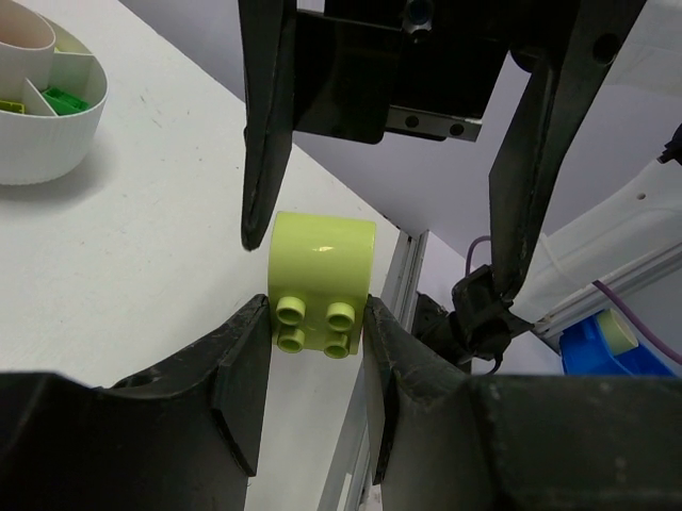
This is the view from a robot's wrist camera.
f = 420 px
Depth order question: does the spot at (117, 158) come after the spot at (163, 490) going away from the camera?
=> Yes.
Depth order question: does the spot at (116, 106) come after the spot at (157, 390) going away from the camera?
=> Yes.
Depth order question: does the spot at (192, 238) come after the spot at (111, 270) going away from the camera?
=> Yes.
Has the spot at (640, 211) got more than 54 cm of space between it and the camera?
=> No.
Distance of the spot at (163, 490) relative to the spot at (117, 158)? Answer in cm. Just the number.
=> 46.4
Please compute the straight-line distance between the spot at (192, 238) and the spot at (640, 211). Answer in cm. Just the number.
=> 43.0
